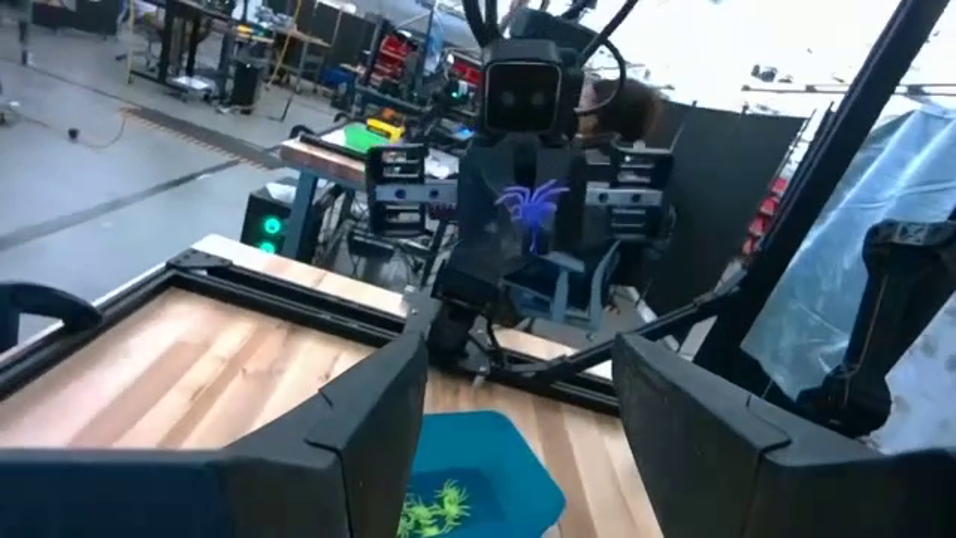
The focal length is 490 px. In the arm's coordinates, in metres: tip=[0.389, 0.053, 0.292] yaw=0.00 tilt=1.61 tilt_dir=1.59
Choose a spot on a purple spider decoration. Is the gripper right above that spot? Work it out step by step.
Purple spider decoration: at (529, 203)
Where the gripper would land: below the picture
Gap right in the picture ≈ 0.011 m
Gap up in the picture ≈ 0.152 m
Picture right, in the arm's axes = (cos(yaw), sin(yaw)) = (cos(0.00), sin(0.00)) = (1.000, 0.000)
Picture up, in the arm's axes = (-sin(yaw), cos(yaw)) = (0.000, 1.000)
Move = gap right × picture right + gap up × picture up = 0.011 × (1.000, 0.000) + 0.152 × (0.000, 1.000) = (0.011, 0.152) m
Target = tip + move = (0.389, 0.053) + (0.011, 0.152) = (0.400, 0.205) m
Distance to move = √(0.011² + 0.152²) = 0.152 m
Lined up (within 0.02 m)? 0.152 ≥ 0.02, so no
